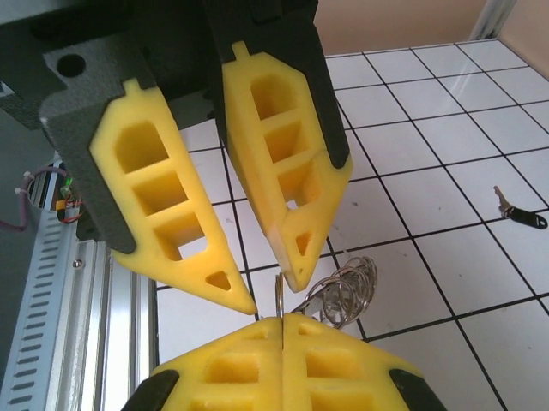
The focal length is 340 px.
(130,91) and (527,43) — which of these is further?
(527,43)

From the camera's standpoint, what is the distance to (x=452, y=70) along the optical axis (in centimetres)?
62.3

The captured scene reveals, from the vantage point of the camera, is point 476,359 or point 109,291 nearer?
point 476,359

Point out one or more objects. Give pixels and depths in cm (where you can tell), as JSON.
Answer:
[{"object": "keyring", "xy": [343, 291]}, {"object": "key", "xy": [524, 218], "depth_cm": 42.3}]

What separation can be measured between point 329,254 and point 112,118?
1.098ft

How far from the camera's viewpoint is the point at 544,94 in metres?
0.584

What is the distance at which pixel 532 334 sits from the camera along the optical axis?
34.0cm

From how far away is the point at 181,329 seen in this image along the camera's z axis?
0.334 m

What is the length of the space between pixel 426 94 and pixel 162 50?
1.909ft

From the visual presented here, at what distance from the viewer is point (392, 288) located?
0.366m

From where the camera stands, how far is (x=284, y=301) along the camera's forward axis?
356 mm

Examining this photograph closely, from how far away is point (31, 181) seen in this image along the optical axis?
1.427ft

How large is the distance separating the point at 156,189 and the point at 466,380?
1.150 ft

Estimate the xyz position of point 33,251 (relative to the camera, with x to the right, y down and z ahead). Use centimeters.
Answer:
(-27.4, 4.8, 38.1)

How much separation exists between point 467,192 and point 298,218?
1.440 feet

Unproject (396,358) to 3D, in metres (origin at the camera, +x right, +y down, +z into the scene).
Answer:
(0.024, 0.030, 0.067)

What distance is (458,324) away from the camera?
345 mm

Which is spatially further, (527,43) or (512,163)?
(527,43)
